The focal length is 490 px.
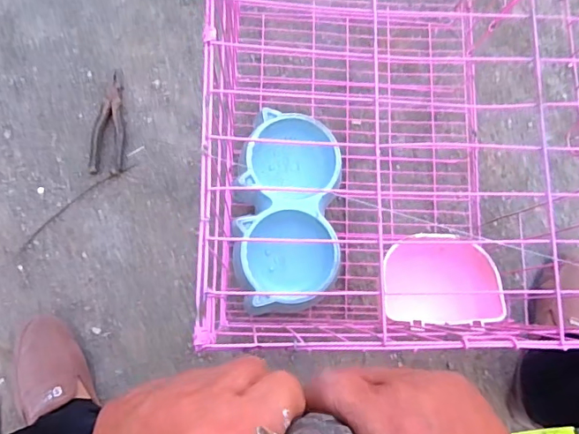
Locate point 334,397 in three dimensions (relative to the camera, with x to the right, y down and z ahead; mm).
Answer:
(21, 85, 232)

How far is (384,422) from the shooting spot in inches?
8.61

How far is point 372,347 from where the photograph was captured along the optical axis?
1.034 ft

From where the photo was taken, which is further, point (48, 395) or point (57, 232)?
point (57, 232)

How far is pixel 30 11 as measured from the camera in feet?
2.499

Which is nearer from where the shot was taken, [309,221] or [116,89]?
[309,221]

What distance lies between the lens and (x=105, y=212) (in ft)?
2.403

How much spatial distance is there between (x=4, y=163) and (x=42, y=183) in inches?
2.56

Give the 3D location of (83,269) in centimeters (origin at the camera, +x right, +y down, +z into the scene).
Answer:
(-30.4, 7.8, 72.4)

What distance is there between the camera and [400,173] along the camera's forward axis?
0.752m

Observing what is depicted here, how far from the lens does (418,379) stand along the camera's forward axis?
24.1cm

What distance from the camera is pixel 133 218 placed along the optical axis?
0.733 m

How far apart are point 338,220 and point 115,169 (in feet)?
1.123

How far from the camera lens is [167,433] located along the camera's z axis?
203 mm

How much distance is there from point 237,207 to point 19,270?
1.102ft

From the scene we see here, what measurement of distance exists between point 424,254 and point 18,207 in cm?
58.8

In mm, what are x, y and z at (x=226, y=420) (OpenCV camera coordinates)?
(-26, 85, 206)

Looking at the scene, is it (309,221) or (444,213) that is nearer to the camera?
(309,221)

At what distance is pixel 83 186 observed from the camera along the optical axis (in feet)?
2.404

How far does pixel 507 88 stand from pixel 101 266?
0.686 meters

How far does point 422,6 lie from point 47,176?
2.068 ft
